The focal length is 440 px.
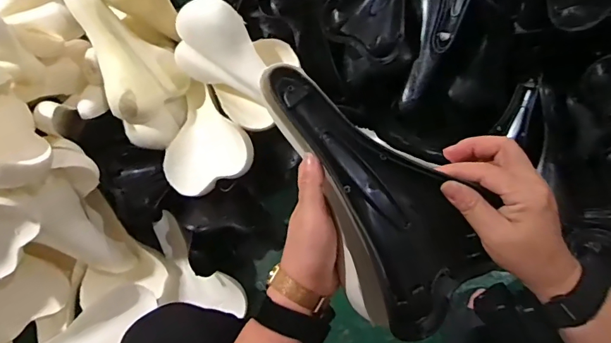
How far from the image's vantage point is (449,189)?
1.202 ft

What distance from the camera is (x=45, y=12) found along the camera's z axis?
28.85 inches

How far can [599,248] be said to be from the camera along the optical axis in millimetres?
740

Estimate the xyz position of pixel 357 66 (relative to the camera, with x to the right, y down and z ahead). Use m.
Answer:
(0.096, -0.196, 0.819)

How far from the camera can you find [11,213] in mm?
714

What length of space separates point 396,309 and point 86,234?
623 mm

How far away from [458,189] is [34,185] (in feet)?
2.086

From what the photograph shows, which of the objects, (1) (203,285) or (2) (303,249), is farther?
(1) (203,285)

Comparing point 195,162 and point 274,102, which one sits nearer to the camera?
point 274,102

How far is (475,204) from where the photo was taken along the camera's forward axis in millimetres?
359

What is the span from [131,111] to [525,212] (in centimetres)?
64.8

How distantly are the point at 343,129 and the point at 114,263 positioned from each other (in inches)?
22.98

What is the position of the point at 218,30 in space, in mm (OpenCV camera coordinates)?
(-137, -222, 696)

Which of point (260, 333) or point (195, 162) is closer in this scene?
point (260, 333)

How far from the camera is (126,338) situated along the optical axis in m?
0.438

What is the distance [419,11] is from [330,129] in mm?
487

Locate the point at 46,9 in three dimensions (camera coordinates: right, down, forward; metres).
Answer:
(-0.427, -0.268, 0.732)

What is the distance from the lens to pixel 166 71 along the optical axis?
2.663ft

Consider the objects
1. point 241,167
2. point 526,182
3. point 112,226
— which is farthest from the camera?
point 112,226

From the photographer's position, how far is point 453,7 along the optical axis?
2.441 feet

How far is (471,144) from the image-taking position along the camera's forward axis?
0.380 meters

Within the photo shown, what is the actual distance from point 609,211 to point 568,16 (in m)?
0.362

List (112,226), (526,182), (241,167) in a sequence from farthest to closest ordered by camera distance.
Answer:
(112,226), (241,167), (526,182)
